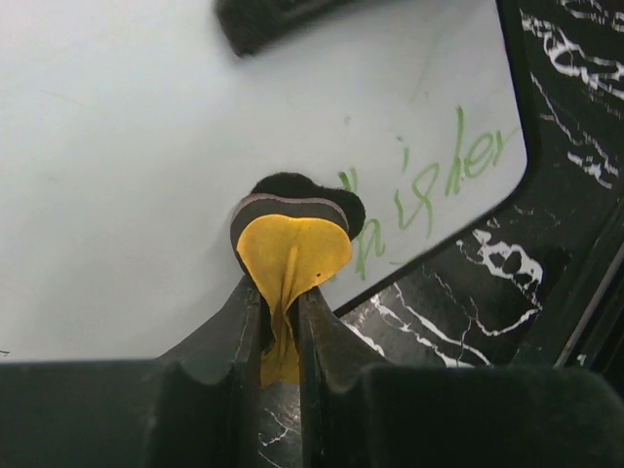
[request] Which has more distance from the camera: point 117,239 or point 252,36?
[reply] Point 117,239.
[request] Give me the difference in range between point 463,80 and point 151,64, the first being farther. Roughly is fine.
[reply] Approx. 0.03 meters.
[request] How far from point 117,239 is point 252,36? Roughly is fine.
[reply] Approx. 0.07 meters.
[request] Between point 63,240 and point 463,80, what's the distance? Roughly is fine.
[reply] Approx. 0.12 meters.
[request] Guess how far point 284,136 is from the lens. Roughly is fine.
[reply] Approx. 0.12 meters.
